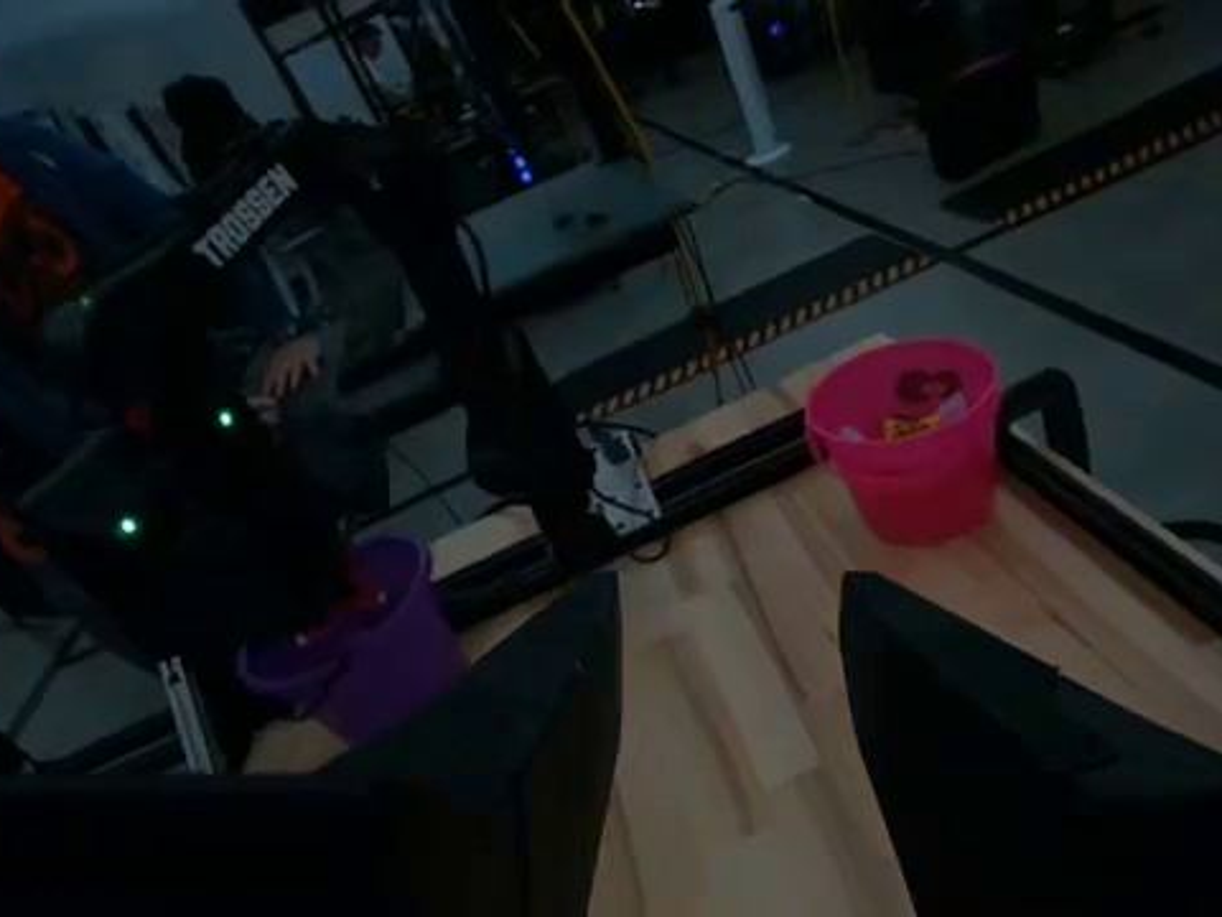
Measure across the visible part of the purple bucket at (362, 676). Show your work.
Actual size ≈ 13.4 cm
Edges: (295, 715), (431, 588)
Size in the image = √((431 − 295)² + (715 − 588)²) = 186 px
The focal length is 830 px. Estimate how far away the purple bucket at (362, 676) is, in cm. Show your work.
Distance from the camera = focal length × actual size ÷ size in the image = 830 × 13.4 ÷ 186 = 59.8 cm
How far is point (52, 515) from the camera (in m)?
0.430
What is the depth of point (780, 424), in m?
0.862
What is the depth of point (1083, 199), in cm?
300.1
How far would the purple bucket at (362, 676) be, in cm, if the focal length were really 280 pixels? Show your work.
Distance from the camera = focal length × actual size ÷ size in the image = 280 × 13.4 ÷ 186 = 20.2 cm
